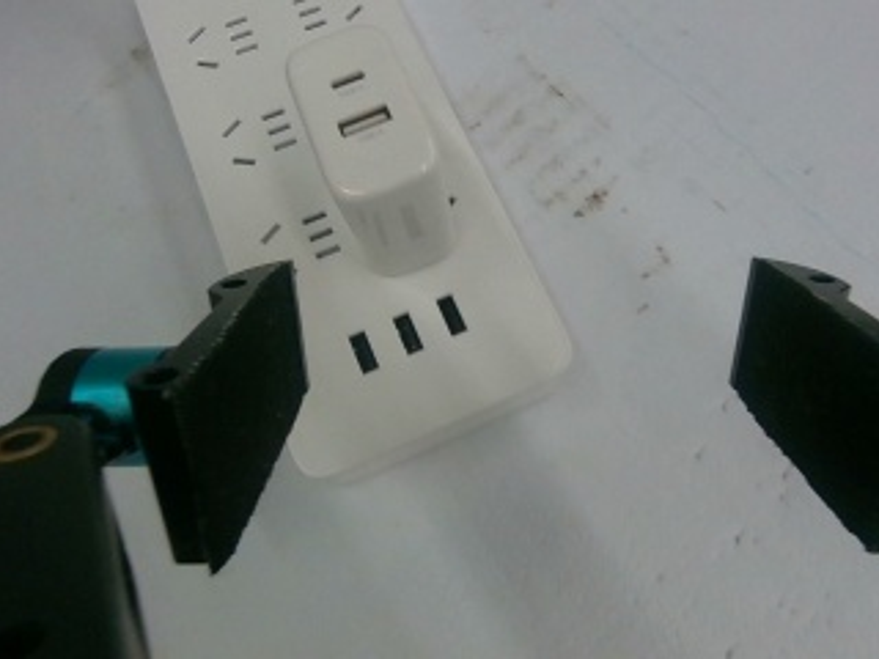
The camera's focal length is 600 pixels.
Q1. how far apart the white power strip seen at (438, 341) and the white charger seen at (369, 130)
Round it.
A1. Approximately 0.06 m

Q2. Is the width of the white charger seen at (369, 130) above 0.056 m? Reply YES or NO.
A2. NO

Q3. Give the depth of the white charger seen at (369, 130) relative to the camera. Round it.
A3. Approximately 0.14 m

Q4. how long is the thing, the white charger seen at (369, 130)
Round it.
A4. Approximately 0.06 m

